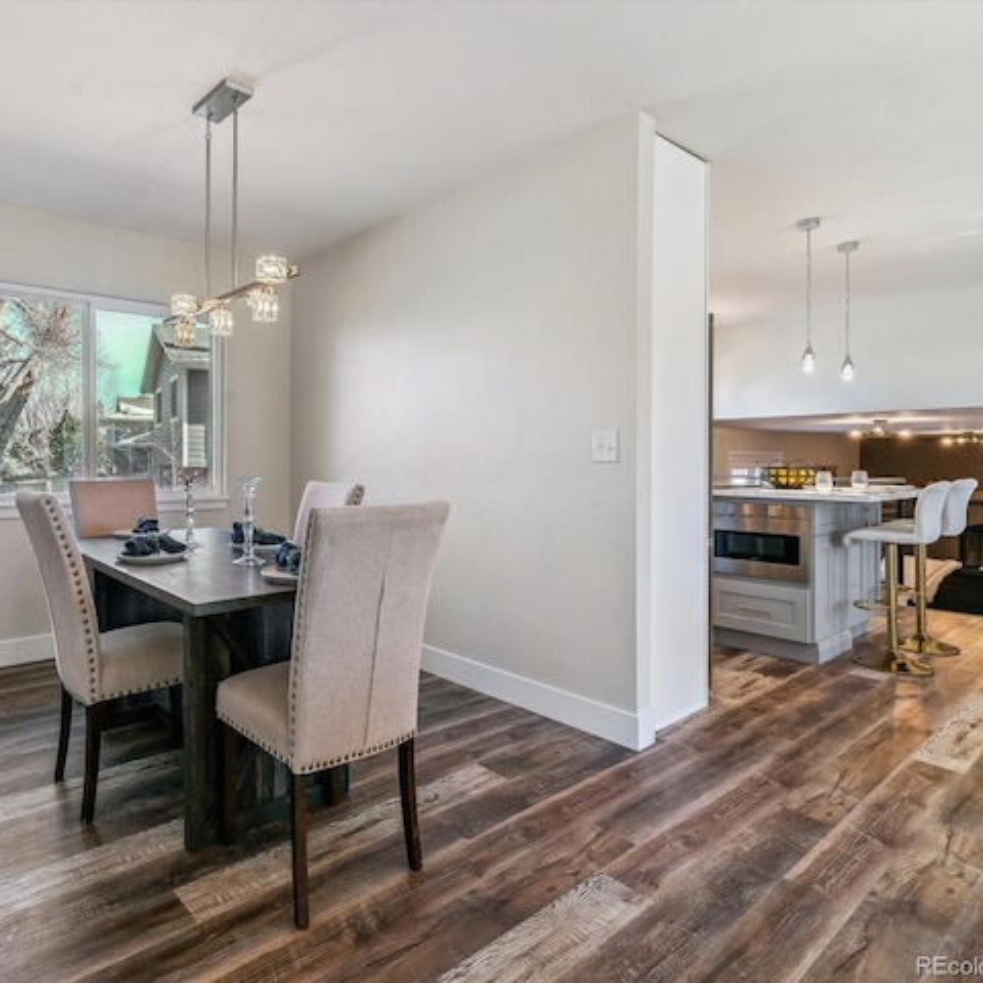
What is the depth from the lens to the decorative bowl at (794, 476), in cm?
442.2
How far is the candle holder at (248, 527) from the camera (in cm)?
236.9
